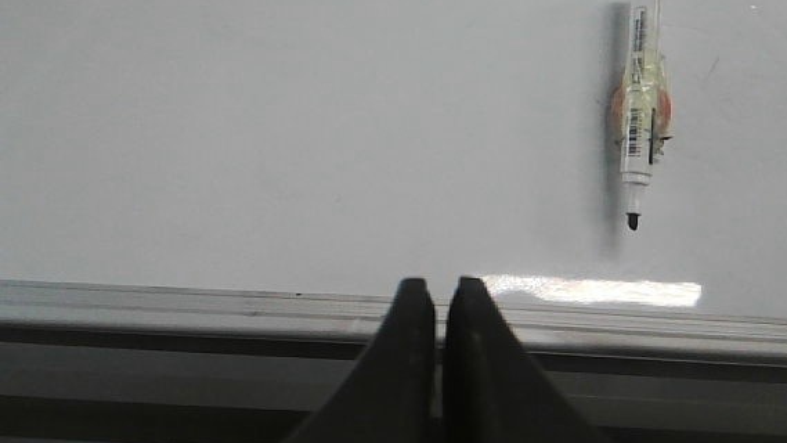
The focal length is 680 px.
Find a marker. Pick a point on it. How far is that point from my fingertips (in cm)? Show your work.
Where the fingertips would meet: at (441, 327), depth ≈ 11.6 cm
Marker: at (643, 108), depth ≈ 32.4 cm
Ahead = object depth - fingertip depth = 32.4 - 11.6 = 20.8 cm
Right of the fingertips ≈ 9.6 cm
Down from the fingertips ≈ -4.5 cm
Distance = sqrt(ahead^2 + right^2 + down^2) = sqrt(20.8^2 + 9.6^2 + (-4.5)^2) = 23.3 cm
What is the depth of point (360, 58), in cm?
35.1
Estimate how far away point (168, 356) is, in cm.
31.8
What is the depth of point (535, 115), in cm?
34.6
